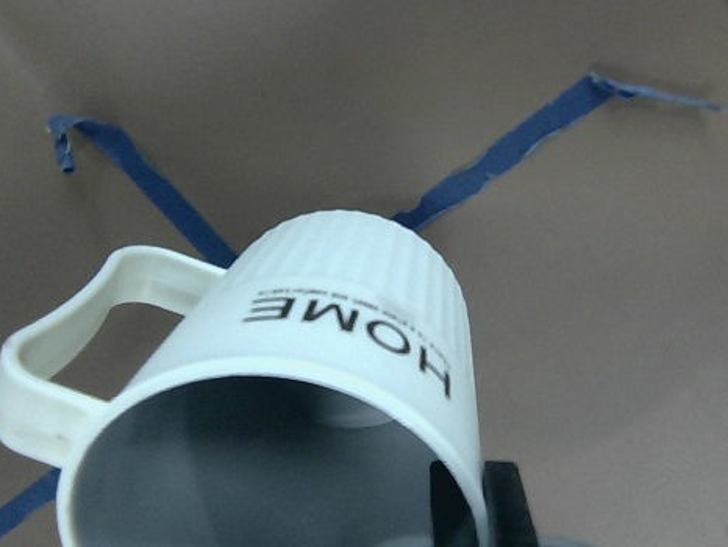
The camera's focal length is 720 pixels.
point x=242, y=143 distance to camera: 9 inches
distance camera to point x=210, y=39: 9 inches
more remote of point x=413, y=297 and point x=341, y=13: point x=341, y=13
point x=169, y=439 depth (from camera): 7 inches
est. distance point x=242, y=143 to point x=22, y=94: 3 inches
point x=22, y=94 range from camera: 9 inches
